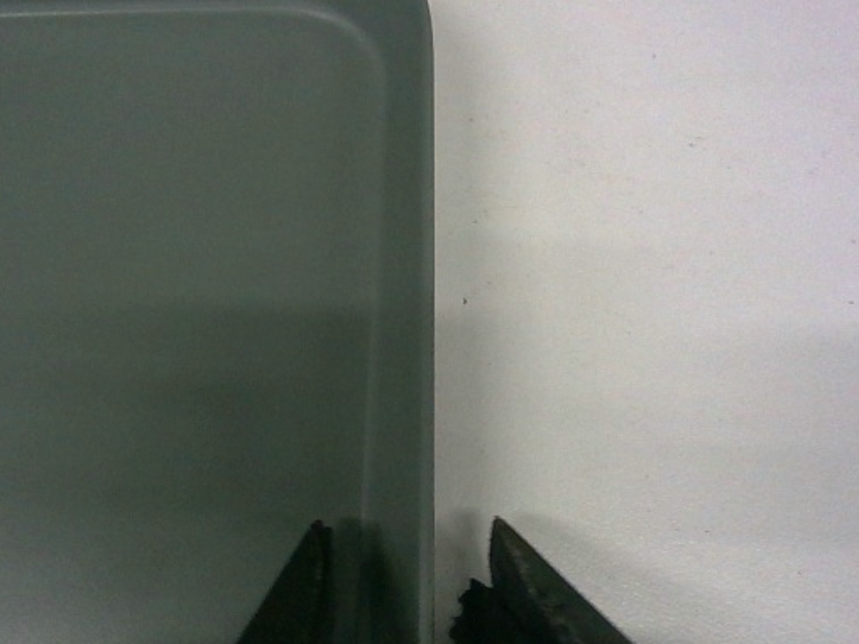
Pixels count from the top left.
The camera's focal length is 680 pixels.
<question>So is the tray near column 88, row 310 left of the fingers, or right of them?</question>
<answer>left</answer>
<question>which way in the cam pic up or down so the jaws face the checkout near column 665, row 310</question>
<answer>up</answer>
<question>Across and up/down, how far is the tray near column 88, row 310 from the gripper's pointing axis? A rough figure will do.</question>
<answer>54 millimeters to the left, 22 millimeters up</answer>
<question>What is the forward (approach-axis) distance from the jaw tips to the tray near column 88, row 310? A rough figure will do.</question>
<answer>35 millimeters</answer>
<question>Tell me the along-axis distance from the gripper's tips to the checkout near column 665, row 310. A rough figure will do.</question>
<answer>38 millimeters</answer>
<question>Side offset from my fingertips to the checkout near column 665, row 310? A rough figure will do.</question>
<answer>50 millimeters to the right</answer>
